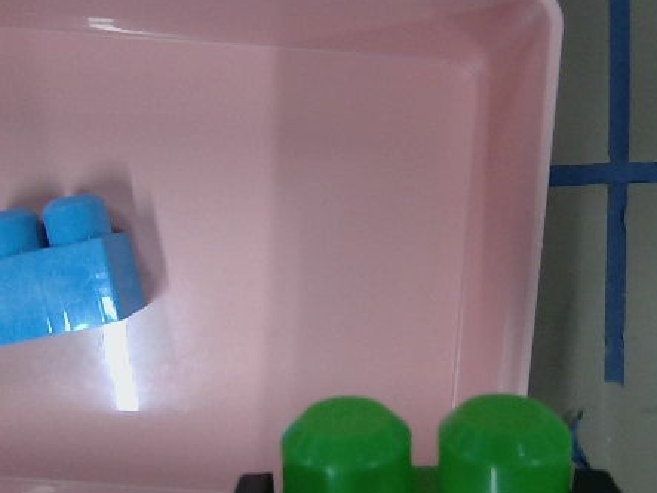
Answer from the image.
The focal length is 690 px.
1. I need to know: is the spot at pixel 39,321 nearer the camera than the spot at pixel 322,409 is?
No
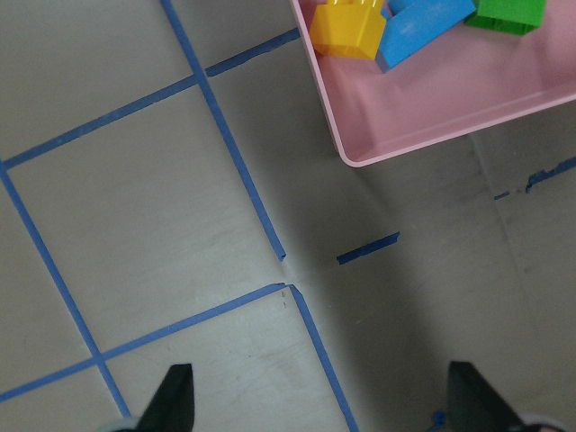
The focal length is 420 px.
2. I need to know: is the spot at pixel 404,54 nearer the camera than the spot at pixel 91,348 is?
Yes
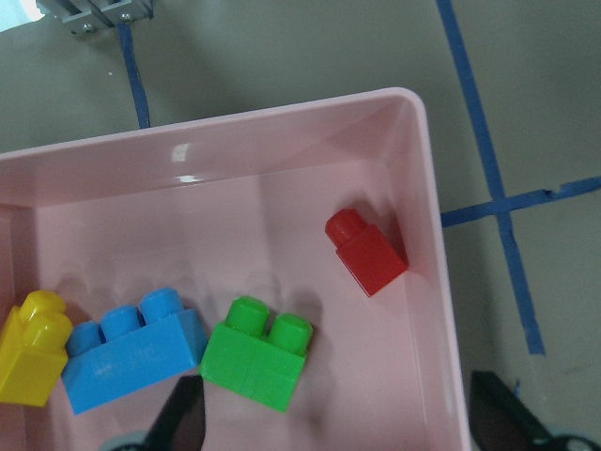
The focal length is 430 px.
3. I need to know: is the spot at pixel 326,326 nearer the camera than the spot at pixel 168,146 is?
No
